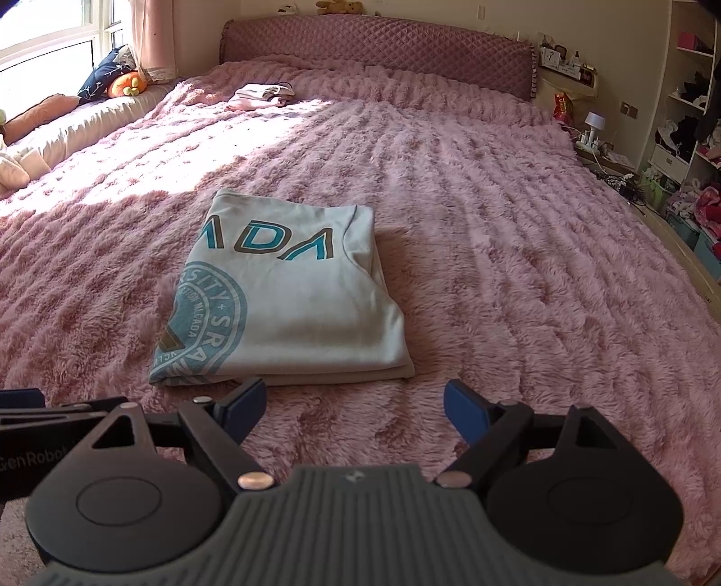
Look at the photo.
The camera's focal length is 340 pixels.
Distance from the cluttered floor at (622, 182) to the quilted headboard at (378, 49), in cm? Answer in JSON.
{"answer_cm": 149.7}

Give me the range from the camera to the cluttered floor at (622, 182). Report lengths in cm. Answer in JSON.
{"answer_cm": 105.2}

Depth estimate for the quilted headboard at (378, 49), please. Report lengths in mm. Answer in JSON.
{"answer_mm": 1577}

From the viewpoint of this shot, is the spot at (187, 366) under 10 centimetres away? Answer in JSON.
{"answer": false}

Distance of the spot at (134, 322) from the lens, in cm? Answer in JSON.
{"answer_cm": 31.9}

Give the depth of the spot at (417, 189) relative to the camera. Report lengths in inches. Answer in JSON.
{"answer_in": 24.0}

